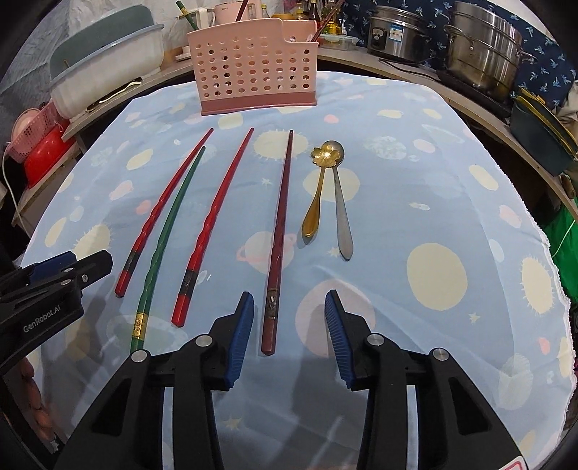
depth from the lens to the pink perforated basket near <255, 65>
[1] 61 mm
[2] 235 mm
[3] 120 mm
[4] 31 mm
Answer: [2]
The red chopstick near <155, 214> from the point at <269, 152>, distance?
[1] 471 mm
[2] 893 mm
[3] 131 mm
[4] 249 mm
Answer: [3]
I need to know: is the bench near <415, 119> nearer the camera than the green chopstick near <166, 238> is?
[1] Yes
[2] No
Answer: [2]
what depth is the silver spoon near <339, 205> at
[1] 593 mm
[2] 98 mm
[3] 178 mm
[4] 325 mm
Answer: [3]
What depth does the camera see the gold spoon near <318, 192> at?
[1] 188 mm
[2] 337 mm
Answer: [1]
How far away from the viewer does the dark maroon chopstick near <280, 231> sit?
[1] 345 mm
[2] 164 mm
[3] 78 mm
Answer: [2]
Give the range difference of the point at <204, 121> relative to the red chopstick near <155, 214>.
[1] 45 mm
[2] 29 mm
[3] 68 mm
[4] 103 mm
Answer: [4]
